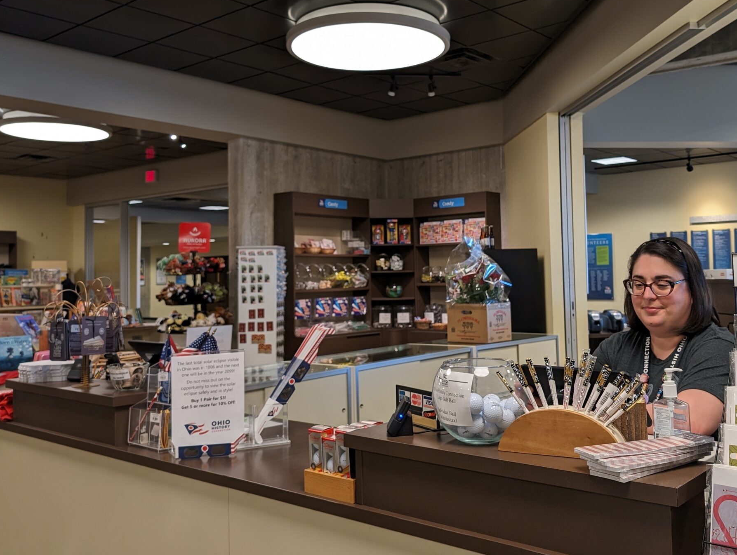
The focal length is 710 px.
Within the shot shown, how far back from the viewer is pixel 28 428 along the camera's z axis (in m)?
3.23

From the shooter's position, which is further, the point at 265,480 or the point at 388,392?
the point at 388,392

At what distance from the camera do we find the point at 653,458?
149 cm

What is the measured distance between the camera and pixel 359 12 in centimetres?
475

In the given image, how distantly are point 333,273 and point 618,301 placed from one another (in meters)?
5.21

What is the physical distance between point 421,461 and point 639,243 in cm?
971

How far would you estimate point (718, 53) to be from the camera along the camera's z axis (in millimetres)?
5594

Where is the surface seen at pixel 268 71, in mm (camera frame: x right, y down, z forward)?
(-946, -1957, 6686)

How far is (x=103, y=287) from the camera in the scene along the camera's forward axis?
11.5 feet

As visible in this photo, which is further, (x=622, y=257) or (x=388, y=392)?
(x=622, y=257)

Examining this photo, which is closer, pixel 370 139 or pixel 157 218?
pixel 370 139

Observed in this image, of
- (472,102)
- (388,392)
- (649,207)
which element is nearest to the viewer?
(388,392)

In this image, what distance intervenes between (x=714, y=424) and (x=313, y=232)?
6.31 meters

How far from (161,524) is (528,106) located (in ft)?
17.5

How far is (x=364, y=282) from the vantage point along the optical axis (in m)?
8.47

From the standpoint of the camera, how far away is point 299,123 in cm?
790

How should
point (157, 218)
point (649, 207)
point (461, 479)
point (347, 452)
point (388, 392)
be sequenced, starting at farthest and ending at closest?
1. point (157, 218)
2. point (649, 207)
3. point (388, 392)
4. point (347, 452)
5. point (461, 479)

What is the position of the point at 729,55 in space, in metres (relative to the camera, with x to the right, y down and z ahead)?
(2.90, -1.78, 5.56)

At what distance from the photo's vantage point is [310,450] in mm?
2259

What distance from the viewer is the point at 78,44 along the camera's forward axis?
233 inches

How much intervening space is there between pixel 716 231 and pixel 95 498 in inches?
344

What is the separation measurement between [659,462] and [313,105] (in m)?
7.04

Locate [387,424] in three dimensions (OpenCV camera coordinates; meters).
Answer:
(0.06, 0.44, 2.16)
